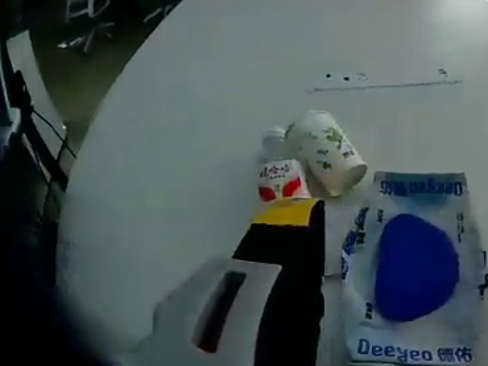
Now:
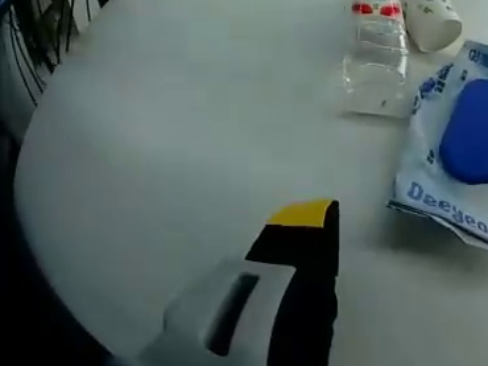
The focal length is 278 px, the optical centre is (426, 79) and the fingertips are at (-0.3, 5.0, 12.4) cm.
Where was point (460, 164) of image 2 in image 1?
[396, 309]
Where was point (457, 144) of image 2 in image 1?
[389, 292]
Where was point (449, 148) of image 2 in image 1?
[382, 299]
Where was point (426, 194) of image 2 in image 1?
[372, 346]
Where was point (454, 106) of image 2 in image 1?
[378, 253]
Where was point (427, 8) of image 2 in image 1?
[326, 163]
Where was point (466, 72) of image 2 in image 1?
[381, 211]
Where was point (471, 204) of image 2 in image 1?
[414, 337]
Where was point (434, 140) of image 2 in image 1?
[368, 294]
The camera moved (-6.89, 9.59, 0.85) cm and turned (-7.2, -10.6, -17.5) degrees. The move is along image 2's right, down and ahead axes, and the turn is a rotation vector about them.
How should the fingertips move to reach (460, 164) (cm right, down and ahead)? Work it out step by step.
Same point in image 1: (396, 309)
Lens distortion: too large to triangulate
Depth ≈ 19.0 cm
Right of the camera ≈ 2.4 cm
Down from the camera ≈ 6.0 cm
From the fingertips = (right, down, depth) - fingertips = (2.4, 6.0, 19.0) - (-0.3, 5.0, 12.4) = (2.7, 1.0, 6.6) cm
Is that point where the fingertips would close? no
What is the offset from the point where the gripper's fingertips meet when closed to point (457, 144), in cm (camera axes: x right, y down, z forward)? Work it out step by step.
Same point in image 1: (389, 292)
Lens distortion: too large to triangulate
Depth ≈ 20.1 cm
Right of the camera = (x - centre x) * depth / focal length = (457 - 426) * 20.1 / 278 = 2.2 cm
Down from the camera = (y - centre y) * depth / focal length = (144 - 79) * 20.1 / 278 = 4.7 cm
From the fingertips = (right, down, depth) - fingertips = (2.2, 4.7, 20.1) - (-0.3, 5.0, 12.4) = (2.5, -0.3, 7.7) cm
Is that point where the fingertips would close? no
